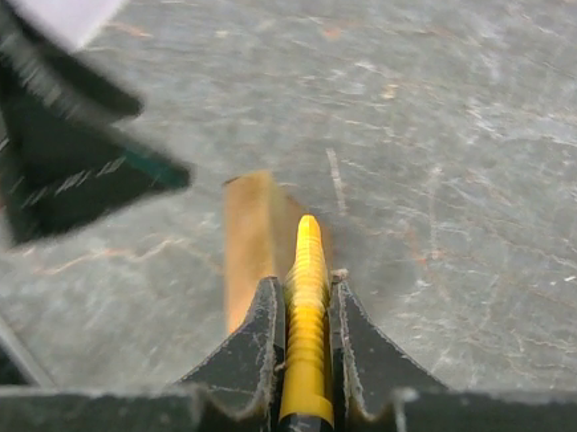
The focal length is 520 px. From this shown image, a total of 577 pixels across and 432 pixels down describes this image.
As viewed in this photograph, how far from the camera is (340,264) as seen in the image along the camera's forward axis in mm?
444

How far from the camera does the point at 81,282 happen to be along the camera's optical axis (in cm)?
51.8

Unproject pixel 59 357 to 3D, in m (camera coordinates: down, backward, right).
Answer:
(0.134, -0.496, -0.216)

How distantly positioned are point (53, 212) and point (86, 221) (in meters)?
0.015

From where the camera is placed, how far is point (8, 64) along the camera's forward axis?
0.624 feet

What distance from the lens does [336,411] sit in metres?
0.092

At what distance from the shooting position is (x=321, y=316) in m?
0.120

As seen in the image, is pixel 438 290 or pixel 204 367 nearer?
pixel 204 367

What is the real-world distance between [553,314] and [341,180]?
0.208 metres

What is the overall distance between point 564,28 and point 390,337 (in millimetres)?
320

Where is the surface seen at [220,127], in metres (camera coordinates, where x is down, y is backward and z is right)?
(-0.089, -0.533, -0.068)

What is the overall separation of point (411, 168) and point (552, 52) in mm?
166

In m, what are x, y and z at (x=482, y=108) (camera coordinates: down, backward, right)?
(-0.096, -0.454, 0.173)

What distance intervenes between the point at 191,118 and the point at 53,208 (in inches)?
13.26

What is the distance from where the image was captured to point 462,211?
0.427 meters

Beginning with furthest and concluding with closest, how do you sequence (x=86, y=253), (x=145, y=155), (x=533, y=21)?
(x=86, y=253)
(x=533, y=21)
(x=145, y=155)

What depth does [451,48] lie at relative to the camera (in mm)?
485

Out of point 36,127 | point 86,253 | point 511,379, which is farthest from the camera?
point 86,253

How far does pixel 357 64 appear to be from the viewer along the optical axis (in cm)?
51.1

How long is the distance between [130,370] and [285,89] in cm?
30.5

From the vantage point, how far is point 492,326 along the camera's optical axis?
15.29 inches

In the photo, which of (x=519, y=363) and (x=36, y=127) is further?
(x=519, y=363)

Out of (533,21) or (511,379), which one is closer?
(511,379)
